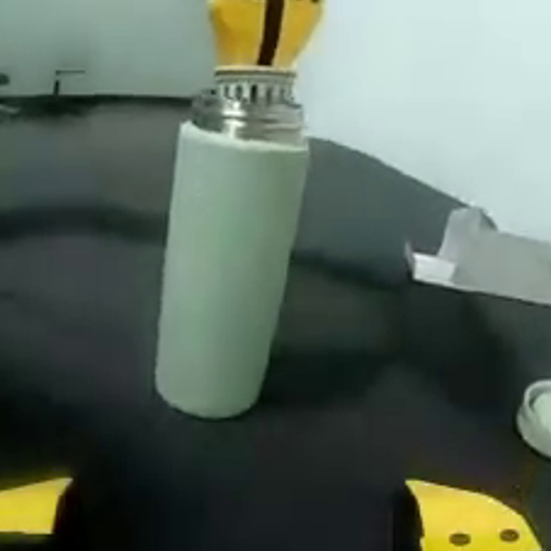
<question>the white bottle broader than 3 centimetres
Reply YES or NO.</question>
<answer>YES</answer>
